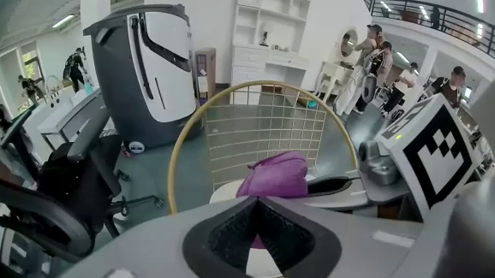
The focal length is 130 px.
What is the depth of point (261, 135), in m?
1.306
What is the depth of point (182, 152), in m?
0.967
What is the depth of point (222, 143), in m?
1.133
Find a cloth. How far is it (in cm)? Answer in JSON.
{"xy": [273, 174], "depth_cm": 15.1}
